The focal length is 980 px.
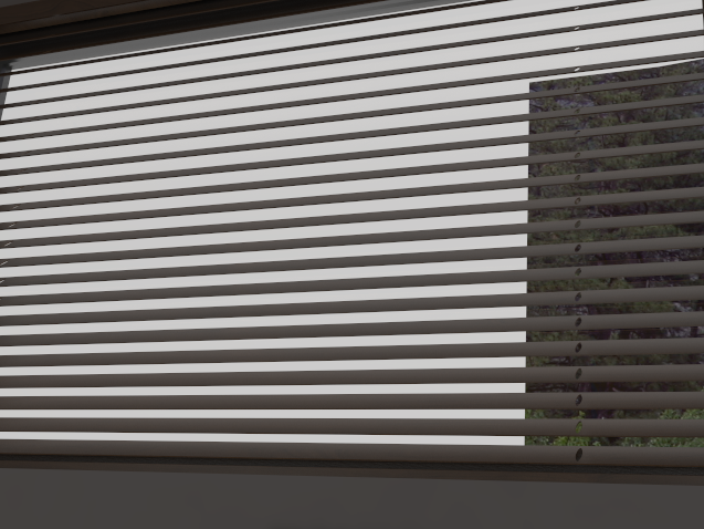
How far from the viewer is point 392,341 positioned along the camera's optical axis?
148 cm

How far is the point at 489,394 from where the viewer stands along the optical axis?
4.42 ft

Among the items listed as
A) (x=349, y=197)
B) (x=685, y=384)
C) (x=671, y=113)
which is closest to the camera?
(x=685, y=384)

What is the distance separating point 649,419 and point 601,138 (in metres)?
0.43

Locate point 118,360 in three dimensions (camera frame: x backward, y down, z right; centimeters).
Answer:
(-159, 15, -37)

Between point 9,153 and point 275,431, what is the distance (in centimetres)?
81

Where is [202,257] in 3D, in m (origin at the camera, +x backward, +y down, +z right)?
(-1.66, -0.01, -0.25)

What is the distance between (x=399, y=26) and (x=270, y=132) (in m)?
0.29

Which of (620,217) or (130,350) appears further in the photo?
(130,350)

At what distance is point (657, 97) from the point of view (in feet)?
4.68

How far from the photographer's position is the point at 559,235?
56.1 inches

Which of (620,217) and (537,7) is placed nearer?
(620,217)

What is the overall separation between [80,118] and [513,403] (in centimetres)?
103

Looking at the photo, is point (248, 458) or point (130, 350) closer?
point (248, 458)

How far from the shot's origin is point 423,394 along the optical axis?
4.55 feet

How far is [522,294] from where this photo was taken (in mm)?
1371

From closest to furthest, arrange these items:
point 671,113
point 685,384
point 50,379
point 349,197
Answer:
point 685,384, point 671,113, point 349,197, point 50,379

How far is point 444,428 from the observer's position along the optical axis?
52.8 inches

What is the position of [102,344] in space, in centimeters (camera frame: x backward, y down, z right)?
(-169, 13, -42)

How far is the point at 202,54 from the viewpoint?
1.80m

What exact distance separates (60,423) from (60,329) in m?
0.20

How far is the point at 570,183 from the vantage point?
4.47ft

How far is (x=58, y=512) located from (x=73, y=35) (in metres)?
1.04
